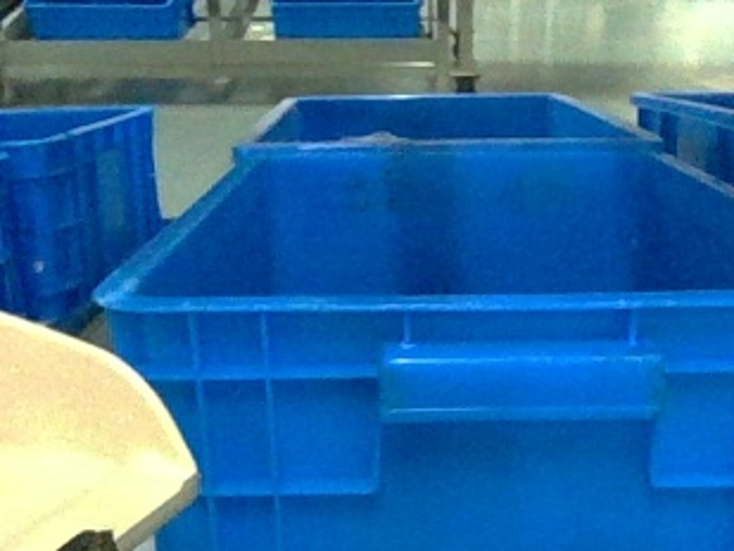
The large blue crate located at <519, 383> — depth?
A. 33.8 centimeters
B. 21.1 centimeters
A.
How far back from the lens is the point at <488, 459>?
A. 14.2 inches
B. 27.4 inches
A.
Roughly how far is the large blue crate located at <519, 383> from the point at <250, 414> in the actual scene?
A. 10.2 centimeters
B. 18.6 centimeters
A.
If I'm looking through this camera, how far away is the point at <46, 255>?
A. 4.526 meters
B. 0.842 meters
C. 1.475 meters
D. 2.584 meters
B.
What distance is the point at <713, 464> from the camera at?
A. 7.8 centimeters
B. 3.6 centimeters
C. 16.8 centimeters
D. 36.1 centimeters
D.
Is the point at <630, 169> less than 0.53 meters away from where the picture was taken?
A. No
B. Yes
A.
